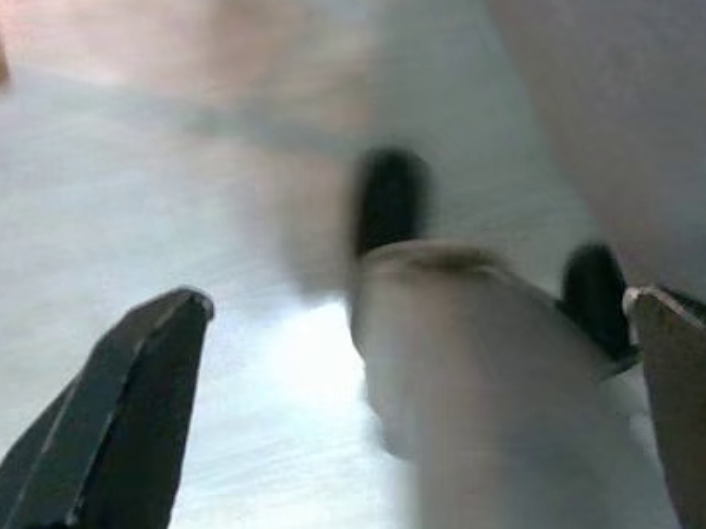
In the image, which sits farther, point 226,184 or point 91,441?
point 226,184

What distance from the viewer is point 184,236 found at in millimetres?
675

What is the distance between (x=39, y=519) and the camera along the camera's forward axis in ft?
0.222

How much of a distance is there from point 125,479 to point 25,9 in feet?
2.285

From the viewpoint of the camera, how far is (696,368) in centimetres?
9.1

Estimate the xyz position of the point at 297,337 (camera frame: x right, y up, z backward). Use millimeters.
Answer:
(-53, -70, -691)

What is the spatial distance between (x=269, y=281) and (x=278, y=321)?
0.040 m

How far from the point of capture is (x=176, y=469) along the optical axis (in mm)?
95

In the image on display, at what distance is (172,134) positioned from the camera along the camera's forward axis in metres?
0.671

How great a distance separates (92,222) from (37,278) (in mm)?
73

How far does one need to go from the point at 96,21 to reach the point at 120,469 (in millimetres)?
674

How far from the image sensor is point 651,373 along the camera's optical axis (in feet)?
0.346

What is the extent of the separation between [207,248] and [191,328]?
586 millimetres

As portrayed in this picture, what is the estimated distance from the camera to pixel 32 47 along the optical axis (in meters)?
0.660

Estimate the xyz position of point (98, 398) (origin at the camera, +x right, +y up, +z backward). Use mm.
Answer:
(-28, -15, -79)

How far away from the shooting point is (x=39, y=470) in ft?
0.236

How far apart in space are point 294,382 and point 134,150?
0.269 meters

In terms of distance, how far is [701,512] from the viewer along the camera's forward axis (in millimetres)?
89

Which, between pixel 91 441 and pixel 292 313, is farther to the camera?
pixel 292 313

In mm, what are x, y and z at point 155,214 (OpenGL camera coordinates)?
(-186, 48, -672)
